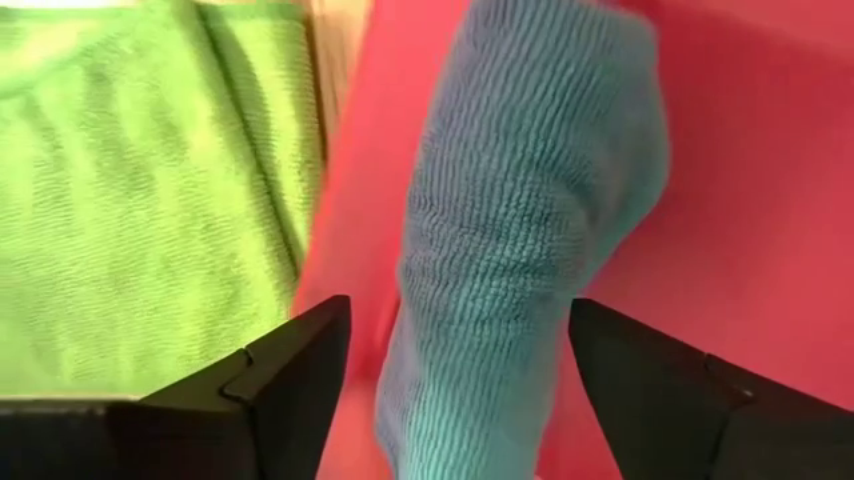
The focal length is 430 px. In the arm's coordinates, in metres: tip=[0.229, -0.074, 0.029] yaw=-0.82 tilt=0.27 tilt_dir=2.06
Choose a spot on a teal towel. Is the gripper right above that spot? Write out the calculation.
Teal towel: pixel (521, 227)
Spot straight below the gripper: (470, 319)
Offset right in the picture ≈ 0.012 m
Offset up in the picture ≈ 0.026 m
Picture right, in the arm's axes = (cos(yaw), sin(yaw)) = (cos(-0.82), sin(-0.82)) = (0.682, -0.731)
Picture up, in the arm's axes = (-sin(yaw), cos(yaw)) = (0.731, 0.682)
Move = offset right × picture right + offset up × picture up = 0.012 × (0.682, -0.731) + 0.026 × (0.731, 0.682) = (0.027, 0.009) m
Target = tip + move = (0.229, -0.074) + (0.027, 0.009) = (0.256, -0.065) m
Distance to move = √(0.027² + 0.009²) = 0.028 m
Lined up (within 0.02 m)? 0.028 ≥ 0.02, so no
